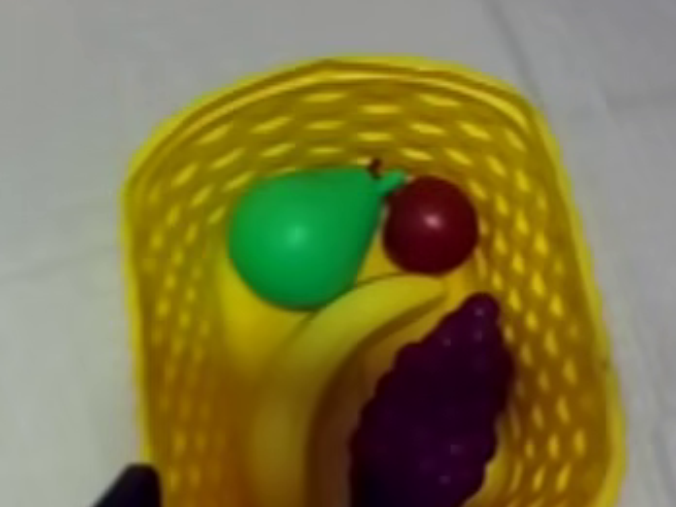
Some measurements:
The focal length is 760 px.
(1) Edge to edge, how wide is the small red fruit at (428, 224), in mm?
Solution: 46 mm
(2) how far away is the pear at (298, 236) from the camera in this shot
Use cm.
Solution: 33.2 cm
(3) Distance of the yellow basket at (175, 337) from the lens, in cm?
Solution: 31.0 cm
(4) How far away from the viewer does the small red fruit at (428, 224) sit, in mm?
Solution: 346 mm
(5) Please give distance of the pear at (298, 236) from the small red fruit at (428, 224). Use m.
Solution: 0.063 m
